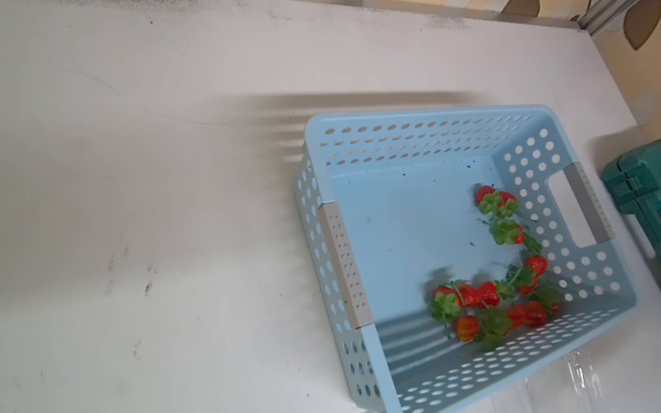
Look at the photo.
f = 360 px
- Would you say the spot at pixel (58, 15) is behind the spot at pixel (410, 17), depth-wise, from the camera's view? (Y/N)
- N
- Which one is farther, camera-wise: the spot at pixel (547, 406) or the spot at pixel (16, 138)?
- the spot at pixel (547, 406)
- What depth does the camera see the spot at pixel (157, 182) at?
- 11.6 inches
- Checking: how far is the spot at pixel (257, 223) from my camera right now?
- 12.3 inches
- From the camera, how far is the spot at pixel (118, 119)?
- 12.0 inches
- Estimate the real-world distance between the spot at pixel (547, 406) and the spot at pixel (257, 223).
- 13.0 inches
